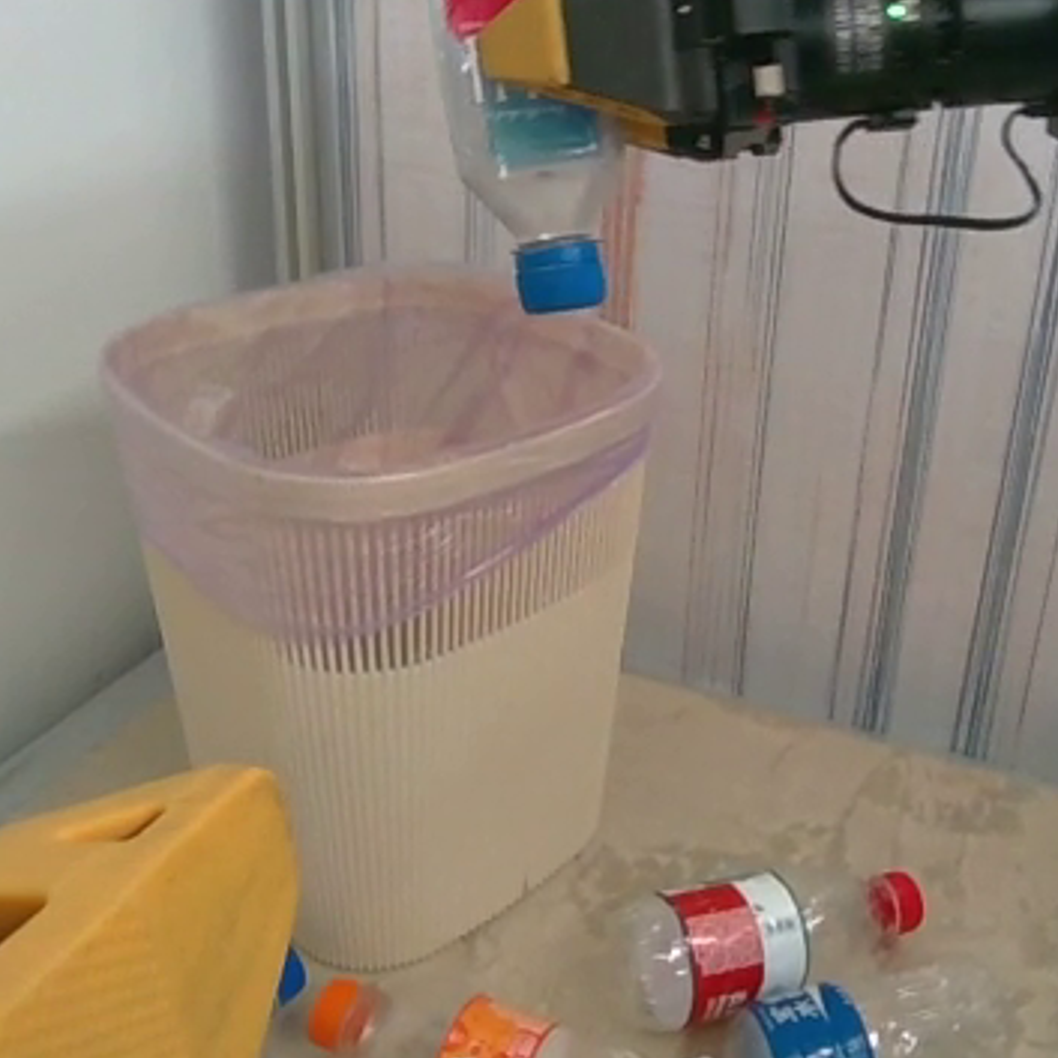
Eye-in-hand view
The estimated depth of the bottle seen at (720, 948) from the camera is 0.559 meters.
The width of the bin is 0.244 meters.
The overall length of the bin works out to 0.381 meters.
